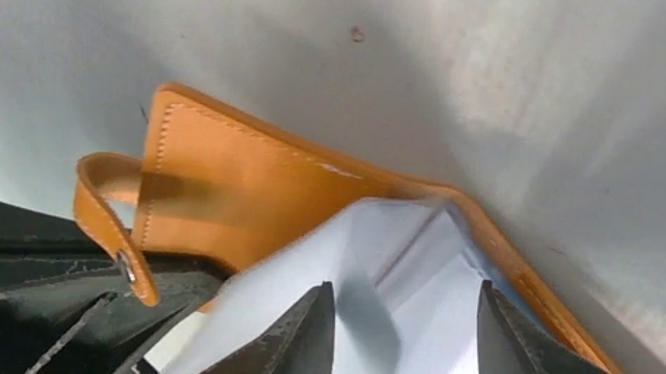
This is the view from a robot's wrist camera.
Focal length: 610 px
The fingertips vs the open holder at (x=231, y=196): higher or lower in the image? lower
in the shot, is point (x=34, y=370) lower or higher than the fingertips lower
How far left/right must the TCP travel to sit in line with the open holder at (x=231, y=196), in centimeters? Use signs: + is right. -4.6
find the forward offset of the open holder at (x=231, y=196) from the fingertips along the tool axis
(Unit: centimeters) 2.8
